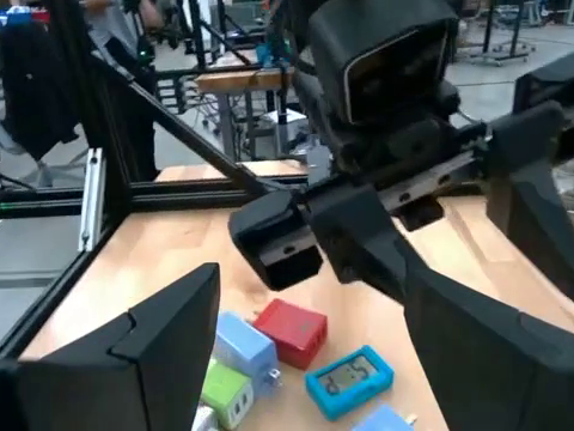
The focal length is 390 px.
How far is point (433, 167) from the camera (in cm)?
18.9
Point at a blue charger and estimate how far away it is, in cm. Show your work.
Pixel: (244, 347)
Endpoints: (232, 368), (262, 334)
Size in the image = sqrt((262 - 232)^2 + (368 - 334)^2) = 45 px
Actual size: about 3.4 cm
Distance from the camera = focal length * actual size / size in the image = 390 * 3.4 / 45 = 29.5 cm
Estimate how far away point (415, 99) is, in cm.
18.2
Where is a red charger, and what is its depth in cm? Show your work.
Pixel: (288, 323)
Endpoints: (258, 316), (319, 346)
Size in the image = sqrt((319 - 258)^2 + (346 - 316)^2) = 68 px
Actual size: about 5.9 cm
Distance from the camera = focal length * actual size / size in the image = 390 * 5.9 / 68 = 33.8 cm
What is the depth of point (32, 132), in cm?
236.8
